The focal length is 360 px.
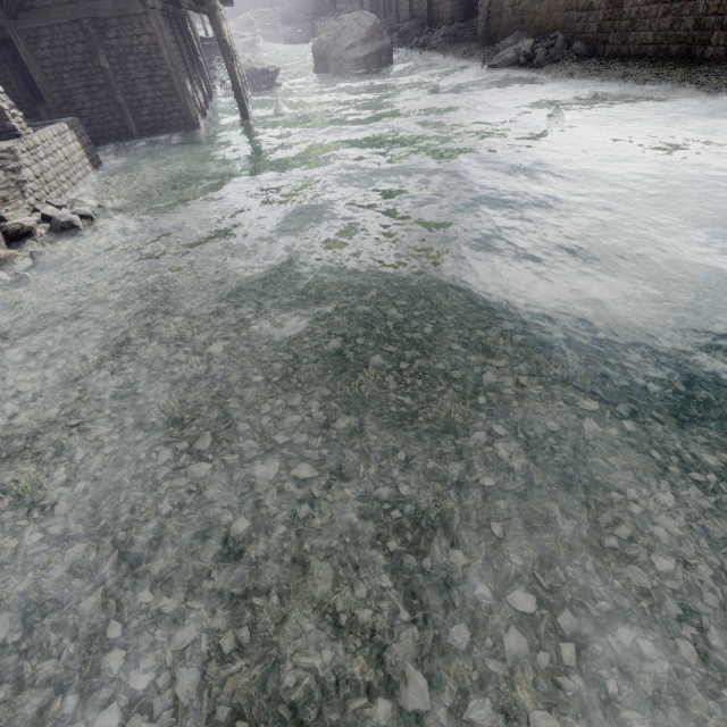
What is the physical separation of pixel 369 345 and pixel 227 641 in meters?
3.87

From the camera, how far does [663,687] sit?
2.64m

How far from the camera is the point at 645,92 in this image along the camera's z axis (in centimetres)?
1377

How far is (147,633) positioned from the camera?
3.04m

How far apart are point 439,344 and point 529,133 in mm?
12419

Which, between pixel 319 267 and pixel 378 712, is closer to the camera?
pixel 378 712

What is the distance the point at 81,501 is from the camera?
3924 mm

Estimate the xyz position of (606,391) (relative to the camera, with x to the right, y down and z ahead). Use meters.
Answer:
(3.10, 0.36, 4.65)

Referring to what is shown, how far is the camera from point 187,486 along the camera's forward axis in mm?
4008

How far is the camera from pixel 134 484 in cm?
404

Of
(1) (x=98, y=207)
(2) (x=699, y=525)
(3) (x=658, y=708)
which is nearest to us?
(3) (x=658, y=708)

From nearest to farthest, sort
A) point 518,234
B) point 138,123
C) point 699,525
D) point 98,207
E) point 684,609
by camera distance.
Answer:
point 684,609
point 699,525
point 518,234
point 98,207
point 138,123

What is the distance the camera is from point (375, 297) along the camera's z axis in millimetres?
6578

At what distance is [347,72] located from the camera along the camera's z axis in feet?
96.0

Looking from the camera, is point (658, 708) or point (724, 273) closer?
point (658, 708)

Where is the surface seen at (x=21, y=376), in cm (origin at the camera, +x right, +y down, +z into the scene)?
(-507, 19, 538)

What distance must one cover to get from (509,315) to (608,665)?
444 centimetres

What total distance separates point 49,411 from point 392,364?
15.3ft

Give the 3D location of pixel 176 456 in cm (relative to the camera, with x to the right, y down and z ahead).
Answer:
(-221, 110, 430)

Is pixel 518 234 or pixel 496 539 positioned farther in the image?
pixel 518 234

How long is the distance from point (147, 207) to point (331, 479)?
10570 mm

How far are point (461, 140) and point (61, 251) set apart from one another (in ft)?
43.6

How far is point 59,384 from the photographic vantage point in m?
5.25
